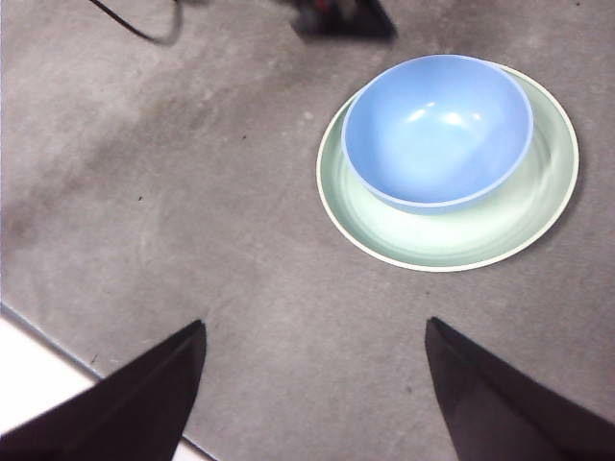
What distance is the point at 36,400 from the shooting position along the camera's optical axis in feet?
1.212

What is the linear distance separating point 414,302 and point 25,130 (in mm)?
503

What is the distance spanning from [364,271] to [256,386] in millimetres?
122

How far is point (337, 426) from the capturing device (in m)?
0.304

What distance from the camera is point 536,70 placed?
0.389 metres

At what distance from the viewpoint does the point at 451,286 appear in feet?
1.068

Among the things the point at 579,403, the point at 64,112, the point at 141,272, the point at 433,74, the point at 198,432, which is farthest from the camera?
the point at 64,112

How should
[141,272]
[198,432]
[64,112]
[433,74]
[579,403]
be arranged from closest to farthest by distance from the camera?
[579,403], [198,432], [433,74], [141,272], [64,112]

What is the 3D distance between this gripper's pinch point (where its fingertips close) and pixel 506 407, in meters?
0.056

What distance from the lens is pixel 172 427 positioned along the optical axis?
0.100 m

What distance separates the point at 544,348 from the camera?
294 mm

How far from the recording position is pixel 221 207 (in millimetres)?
408

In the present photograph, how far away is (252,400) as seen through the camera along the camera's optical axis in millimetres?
326

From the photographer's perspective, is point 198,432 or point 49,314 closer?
point 198,432

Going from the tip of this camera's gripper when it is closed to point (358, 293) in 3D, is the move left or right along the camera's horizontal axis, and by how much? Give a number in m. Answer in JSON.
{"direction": "right", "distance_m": 0.033}

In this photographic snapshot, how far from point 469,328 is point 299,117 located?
25.3cm

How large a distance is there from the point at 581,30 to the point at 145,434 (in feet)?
1.540

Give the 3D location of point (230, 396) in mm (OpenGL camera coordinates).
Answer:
(-65, -128, -332)

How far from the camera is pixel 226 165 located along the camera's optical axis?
1.403 ft

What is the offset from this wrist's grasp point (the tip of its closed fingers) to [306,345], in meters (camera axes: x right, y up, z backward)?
(-0.008, -0.060, -0.211)

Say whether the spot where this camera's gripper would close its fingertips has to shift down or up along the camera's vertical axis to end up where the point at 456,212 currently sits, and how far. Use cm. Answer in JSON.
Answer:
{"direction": "up", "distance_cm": 4.3}

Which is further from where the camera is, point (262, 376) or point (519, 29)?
point (519, 29)

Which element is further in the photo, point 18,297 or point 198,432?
point 18,297

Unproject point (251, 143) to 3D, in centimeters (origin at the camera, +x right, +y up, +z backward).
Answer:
(-6.4, 8.6, -43.2)

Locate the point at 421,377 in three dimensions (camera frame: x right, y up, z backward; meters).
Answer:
(0.074, -0.104, -0.304)

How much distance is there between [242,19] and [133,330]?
0.372m

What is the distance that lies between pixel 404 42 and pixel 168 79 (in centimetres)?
26.7
